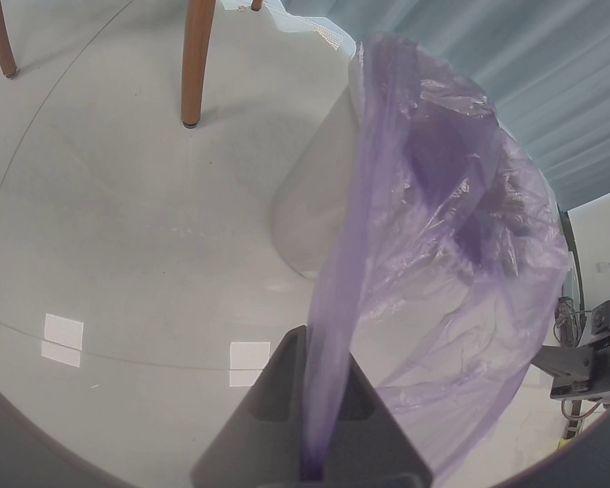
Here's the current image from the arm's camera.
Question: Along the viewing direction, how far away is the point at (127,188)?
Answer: about 25 cm

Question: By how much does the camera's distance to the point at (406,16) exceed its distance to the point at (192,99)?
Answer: about 19 cm

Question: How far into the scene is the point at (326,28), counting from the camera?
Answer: about 49 cm

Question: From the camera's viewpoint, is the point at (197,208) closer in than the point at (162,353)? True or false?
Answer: false

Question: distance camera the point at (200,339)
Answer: about 26 cm

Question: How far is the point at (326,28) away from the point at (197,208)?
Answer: about 63 cm

